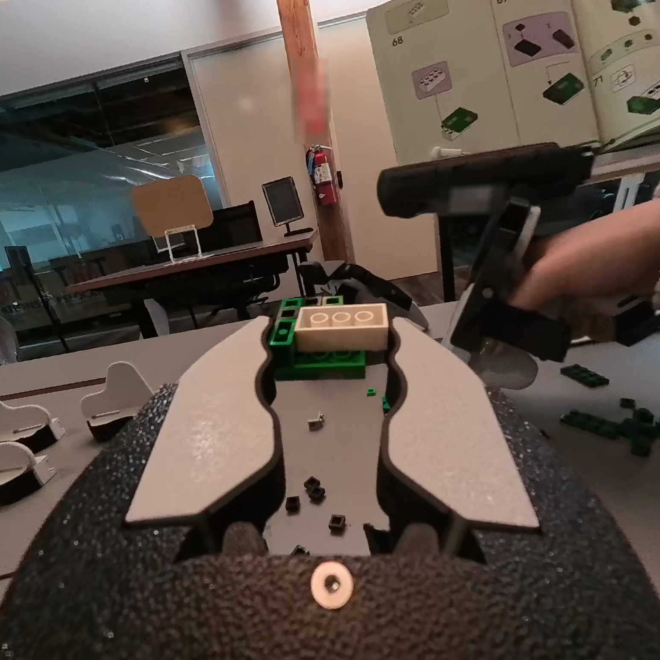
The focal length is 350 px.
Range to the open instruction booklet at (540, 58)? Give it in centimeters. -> 32 cm
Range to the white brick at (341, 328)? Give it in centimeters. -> 12 cm
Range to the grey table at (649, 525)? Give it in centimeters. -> 16 cm
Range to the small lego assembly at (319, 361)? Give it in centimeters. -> 12 cm
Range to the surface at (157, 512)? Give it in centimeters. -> 6 cm
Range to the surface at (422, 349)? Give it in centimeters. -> 11 cm
